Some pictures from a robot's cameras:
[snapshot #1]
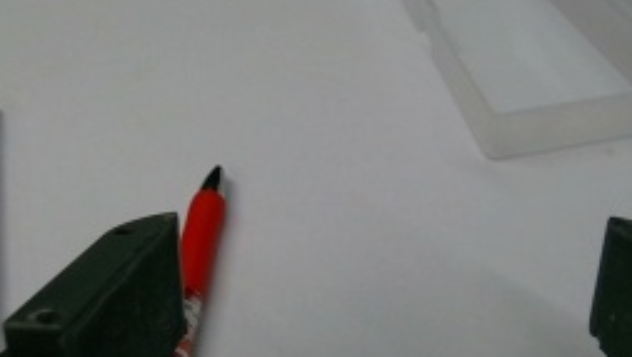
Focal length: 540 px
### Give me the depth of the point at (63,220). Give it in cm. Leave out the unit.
19.1

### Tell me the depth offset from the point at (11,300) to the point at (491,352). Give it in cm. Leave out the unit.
-3.2

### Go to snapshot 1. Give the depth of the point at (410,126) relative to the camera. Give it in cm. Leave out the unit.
20.6

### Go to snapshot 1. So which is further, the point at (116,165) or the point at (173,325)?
point at (116,165)

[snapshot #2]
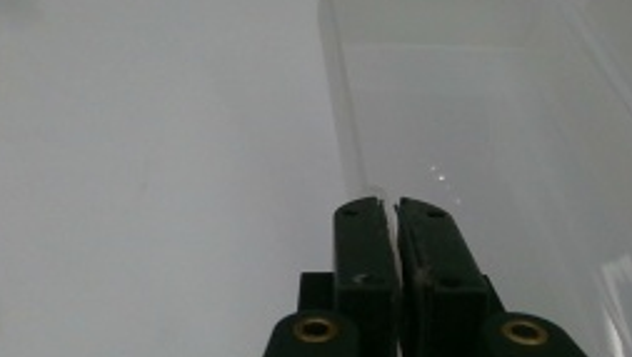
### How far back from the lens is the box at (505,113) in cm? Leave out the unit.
23.1

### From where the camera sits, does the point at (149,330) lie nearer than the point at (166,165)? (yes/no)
yes

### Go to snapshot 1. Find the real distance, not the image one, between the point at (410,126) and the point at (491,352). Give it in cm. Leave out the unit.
9.5

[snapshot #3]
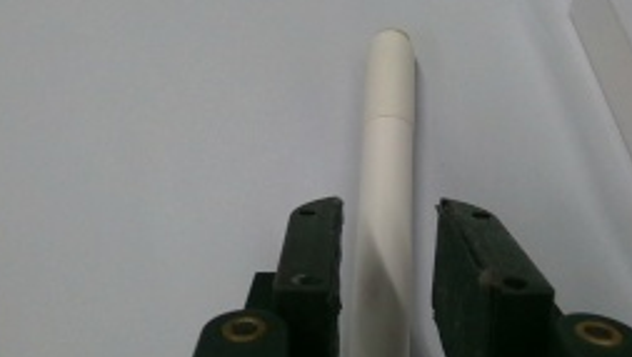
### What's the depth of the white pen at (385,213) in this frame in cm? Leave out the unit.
12.7

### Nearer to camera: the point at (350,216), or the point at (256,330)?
point at (256,330)

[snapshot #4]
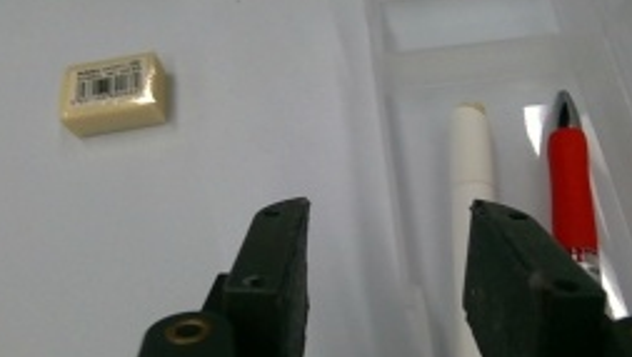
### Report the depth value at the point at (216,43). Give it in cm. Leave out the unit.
20.7

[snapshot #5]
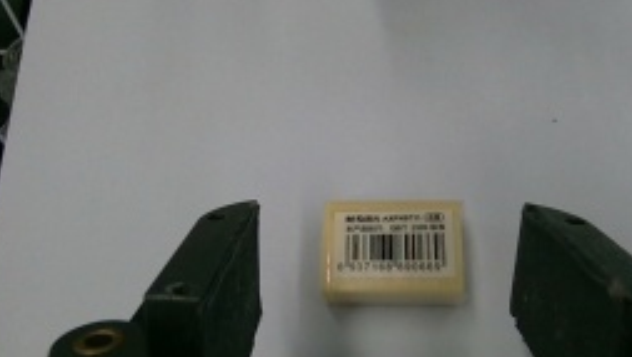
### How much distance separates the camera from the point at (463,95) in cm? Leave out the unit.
15.5

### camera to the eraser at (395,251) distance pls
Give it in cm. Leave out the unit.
12.3

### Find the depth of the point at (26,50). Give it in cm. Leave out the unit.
18.8

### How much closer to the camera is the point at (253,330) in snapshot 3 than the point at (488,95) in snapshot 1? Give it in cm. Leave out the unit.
14.5

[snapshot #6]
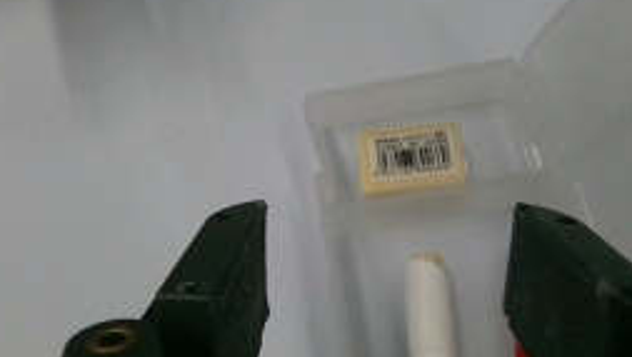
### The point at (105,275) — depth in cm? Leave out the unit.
18.1

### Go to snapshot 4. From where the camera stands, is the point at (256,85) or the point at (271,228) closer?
point at (271,228)

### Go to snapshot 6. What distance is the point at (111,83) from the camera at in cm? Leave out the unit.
22.2

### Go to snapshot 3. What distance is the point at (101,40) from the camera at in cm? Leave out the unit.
17.1

